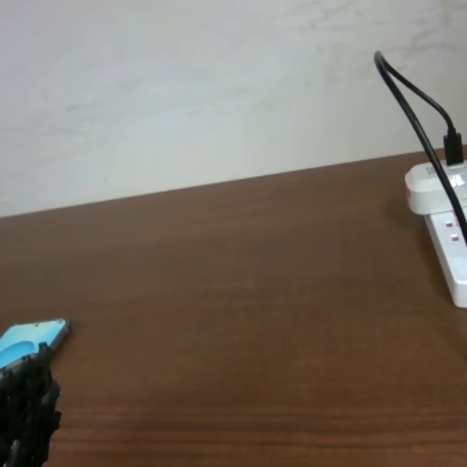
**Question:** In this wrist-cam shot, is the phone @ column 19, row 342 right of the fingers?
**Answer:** No.

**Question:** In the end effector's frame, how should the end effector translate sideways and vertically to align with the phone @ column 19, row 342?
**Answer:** Left: 0.232m; down: 0.201m.

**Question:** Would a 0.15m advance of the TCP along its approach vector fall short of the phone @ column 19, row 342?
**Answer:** Yes.

